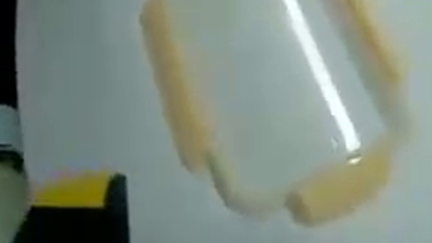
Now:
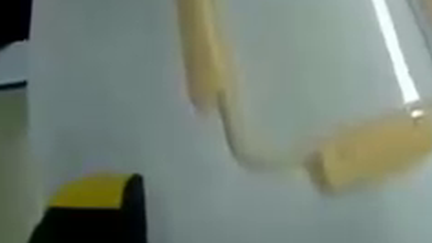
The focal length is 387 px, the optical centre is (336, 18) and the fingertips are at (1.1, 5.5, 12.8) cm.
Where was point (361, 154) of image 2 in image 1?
[331, 190]
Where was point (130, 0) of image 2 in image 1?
[112, 76]
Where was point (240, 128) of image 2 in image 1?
[229, 181]
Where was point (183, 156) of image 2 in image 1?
[185, 211]
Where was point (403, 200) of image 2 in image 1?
[371, 226]
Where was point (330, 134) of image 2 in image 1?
[303, 177]
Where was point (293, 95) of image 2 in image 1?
[268, 149]
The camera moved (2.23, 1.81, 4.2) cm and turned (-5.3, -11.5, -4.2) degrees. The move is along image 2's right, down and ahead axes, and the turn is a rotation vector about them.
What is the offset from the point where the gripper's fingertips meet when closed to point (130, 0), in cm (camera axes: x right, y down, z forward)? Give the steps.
Match in image 1: (112, 76)
Lens distortion: too large to triangulate
Depth by eye ≈ 21.5 cm
Right of the camera ≈ -12.8 cm
Down from the camera ≈ -1.1 cm
Offset = (right, down, depth) - fingertips = (-12.8, -1.1, 21.5) - (1.1, 5.5, 12.8) = (-13.9, -6.6, 8.7) cm
Would the fingertips close on that exact spot? no
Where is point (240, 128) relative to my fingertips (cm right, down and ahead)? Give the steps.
Match in image 1: (229, 181)
Lens distortion: too large to triangulate
Depth by eye ≈ 19.4 cm
Right of the camera ≈ -5.1 cm
Down from the camera ≈ 5.8 cm
Offset = (right, down, depth) - fingertips = (-5.1, 5.8, 19.4) - (1.1, 5.5, 12.8) = (-6.2, 0.3, 6.6) cm
Would the fingertips close on that exact spot? no
